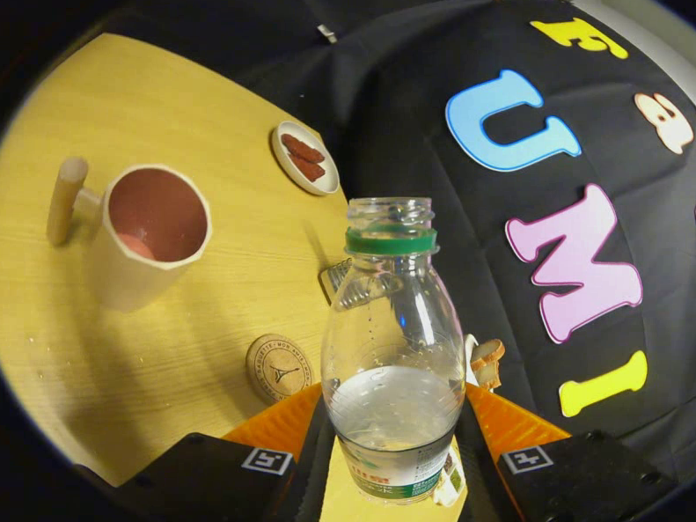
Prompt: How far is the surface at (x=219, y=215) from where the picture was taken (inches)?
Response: 14.0 inches from the camera.

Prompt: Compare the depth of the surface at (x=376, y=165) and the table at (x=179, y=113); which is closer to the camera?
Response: Looks like the table at (x=179, y=113).

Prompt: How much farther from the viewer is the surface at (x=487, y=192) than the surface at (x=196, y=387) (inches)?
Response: That's about 16.0 inches.

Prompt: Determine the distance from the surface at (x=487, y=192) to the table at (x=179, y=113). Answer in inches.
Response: Around 26.3 inches, point to point.

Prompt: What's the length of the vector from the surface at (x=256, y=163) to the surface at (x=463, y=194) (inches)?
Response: Around 18.2 inches, point to point.

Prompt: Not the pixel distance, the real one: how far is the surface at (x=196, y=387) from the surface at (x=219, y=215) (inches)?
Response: Somewhere around 9.8 inches.

